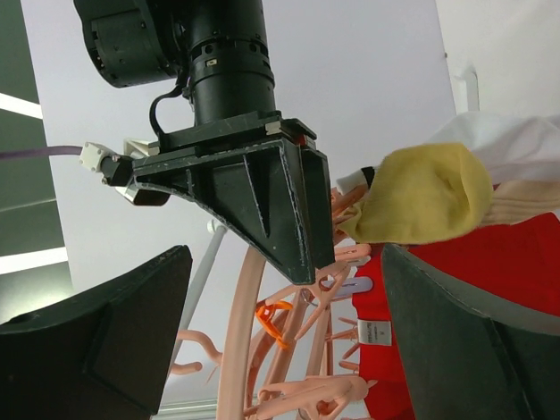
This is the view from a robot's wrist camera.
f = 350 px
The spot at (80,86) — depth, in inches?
32.4 inches
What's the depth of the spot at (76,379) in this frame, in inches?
2.8 inches
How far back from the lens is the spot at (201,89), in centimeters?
22.1 centimeters
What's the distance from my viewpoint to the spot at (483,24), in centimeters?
53.6 centimeters
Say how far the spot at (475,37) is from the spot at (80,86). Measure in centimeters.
83.7 centimeters
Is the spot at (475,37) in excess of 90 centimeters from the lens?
no
